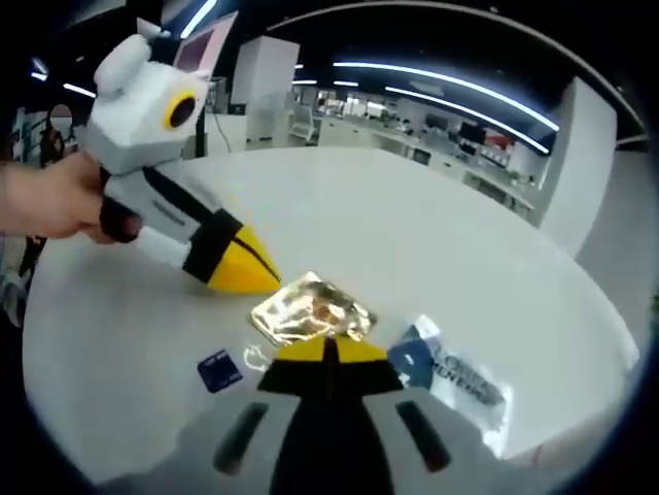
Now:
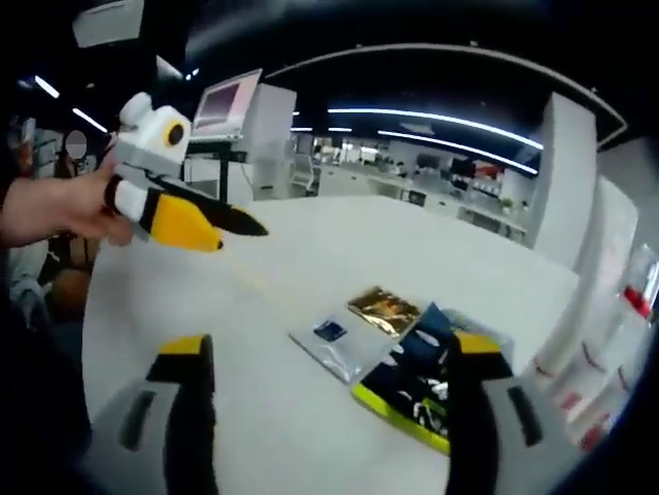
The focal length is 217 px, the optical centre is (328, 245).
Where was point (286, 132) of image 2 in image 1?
[287, 84]
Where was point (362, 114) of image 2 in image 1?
[370, 70]
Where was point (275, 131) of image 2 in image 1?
[275, 83]
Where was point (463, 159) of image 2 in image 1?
[473, 124]
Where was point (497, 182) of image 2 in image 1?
[507, 153]
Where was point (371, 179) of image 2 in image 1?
[374, 134]
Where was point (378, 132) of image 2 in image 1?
[385, 88]
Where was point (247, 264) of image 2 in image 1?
hidden
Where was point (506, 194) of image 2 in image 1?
[514, 166]
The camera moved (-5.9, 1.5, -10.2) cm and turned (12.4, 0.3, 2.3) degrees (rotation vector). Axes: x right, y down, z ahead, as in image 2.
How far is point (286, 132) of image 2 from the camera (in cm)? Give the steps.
Match in image 1: (287, 84)
Lens distortion: too large to triangulate
Depth ~ 457.2 cm
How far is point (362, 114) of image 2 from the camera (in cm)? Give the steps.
Match in image 1: (370, 70)
Lens distortion: too large to triangulate
Depth ~ 478.3 cm
